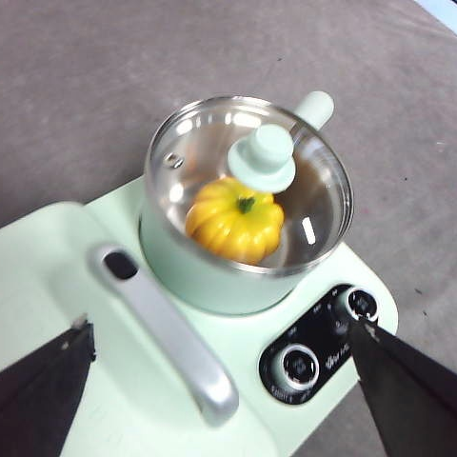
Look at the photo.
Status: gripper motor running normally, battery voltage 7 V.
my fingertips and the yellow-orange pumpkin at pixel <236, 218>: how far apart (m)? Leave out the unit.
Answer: 0.21
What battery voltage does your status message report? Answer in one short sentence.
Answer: The battery voltage is 7 V.
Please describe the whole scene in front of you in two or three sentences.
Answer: A pale green cooking appliance sits on a grey surface, with a silver-rimmed pot standing on it and a small yellow pumpkin inside the pot. A grey handle is on the left part of the appliance, and a black panel with two knobs is on the right. My dark gripper fingers show at the lower edges of the view.
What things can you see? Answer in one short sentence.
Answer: I can see a pot with a clear lid, a yellow pumpkin, a pale green cooking appliance with a grey handle and two knobs, and my gripper's fingers.
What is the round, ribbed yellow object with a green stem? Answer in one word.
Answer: Pumpkin.
